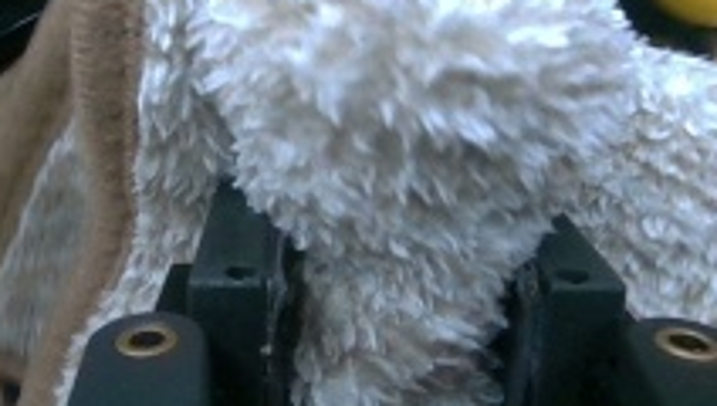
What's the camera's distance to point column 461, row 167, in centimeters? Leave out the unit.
9
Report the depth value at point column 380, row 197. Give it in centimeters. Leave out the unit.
9
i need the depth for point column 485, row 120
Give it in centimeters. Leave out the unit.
9
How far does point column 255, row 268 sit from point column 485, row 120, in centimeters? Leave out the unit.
3
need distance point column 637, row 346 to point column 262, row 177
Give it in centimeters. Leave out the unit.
5
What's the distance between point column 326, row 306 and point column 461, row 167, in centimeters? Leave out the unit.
2
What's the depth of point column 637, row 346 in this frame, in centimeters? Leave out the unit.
7
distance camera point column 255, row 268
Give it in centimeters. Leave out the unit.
8
